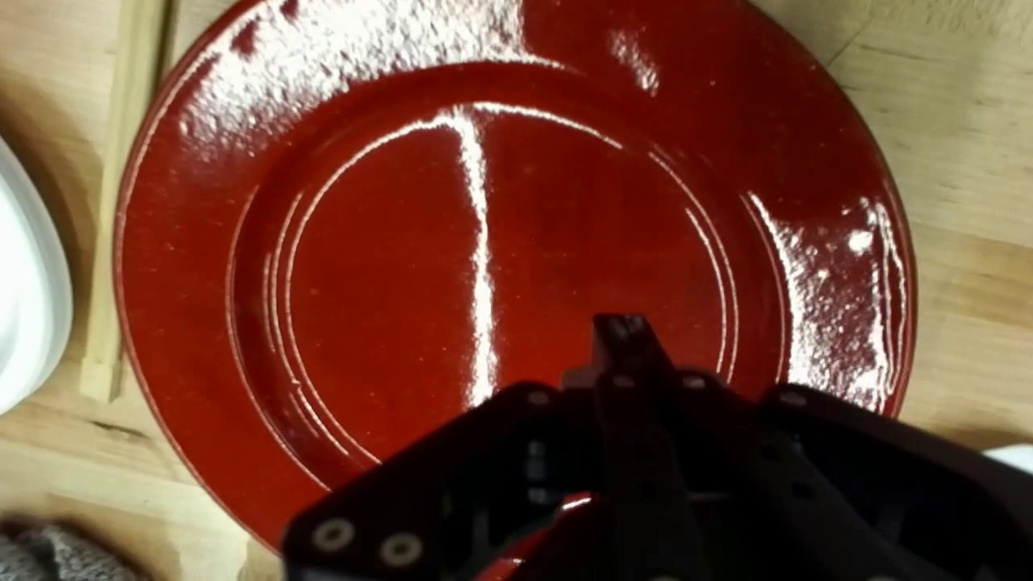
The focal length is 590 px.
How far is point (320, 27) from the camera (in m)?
0.167
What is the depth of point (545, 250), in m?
0.198
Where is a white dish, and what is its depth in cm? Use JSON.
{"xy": [36, 275], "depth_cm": 21.0}
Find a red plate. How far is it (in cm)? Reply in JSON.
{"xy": [386, 267], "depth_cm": 20.8}
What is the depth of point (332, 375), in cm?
22.3
